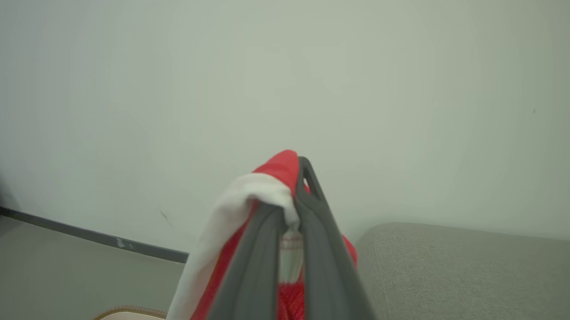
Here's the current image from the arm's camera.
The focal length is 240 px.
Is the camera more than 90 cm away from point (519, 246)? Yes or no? No.
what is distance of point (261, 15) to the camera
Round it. 45 cm.
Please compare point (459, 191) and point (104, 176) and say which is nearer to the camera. Point (459, 191).
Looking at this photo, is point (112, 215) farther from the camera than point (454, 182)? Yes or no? Yes.
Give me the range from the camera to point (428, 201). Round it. 52 cm.
